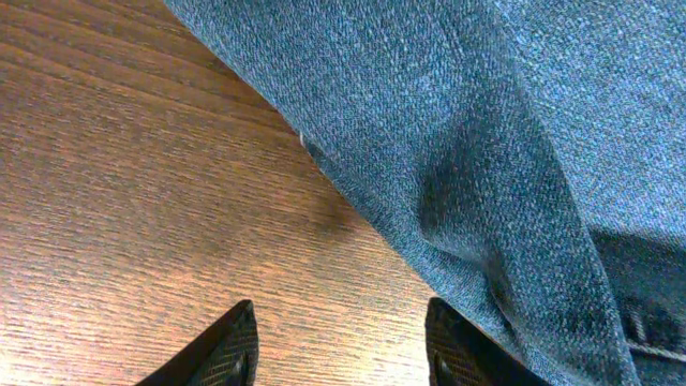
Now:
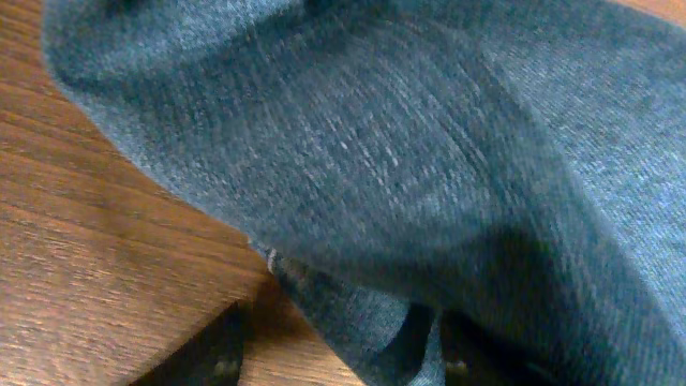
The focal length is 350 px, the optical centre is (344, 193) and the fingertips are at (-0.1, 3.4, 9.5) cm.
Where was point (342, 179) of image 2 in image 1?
[363, 56]
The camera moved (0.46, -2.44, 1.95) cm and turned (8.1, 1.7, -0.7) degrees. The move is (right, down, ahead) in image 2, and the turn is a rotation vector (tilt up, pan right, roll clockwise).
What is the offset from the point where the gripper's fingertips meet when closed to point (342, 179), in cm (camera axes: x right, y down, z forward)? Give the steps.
Same point in image 1: (363, 56)
Lens distortion: small
Corrected for the turn = (363, 56) rotated by (-8.1, -1.7, 0.7) degrees = (353, 111)
Shift in y = 111 − 179 = -68 px
Pixels from centre = 111 − 193 = -82 px
Depth = (focal length × move down − pixels from centre × move ahead) ÷ shift = (350 × (-2.44) − (-82) × 1.95) ÷ (-68) = (-854 − (-159.9)) ÷ (-68) = -694.1 ÷ (-68) = 10.2 cm
Right of the camera = (x − centre x) × depth ÷ focal length = (342 − 344) × 10.2 ÷ 350 = -0.1 cm
Down from the camera = (y − centre y) × depth ÷ focal length = (179 − 193) × 10.2 ÷ 350 = -0.4 cm
From the fingertips = (right, down, depth) − fingertips = (-0.1, -0.4, 10.2) − (-0.1, 3.4, 9.5) = (0.0, -3.8, 0.7) cm
Between the fingers? no
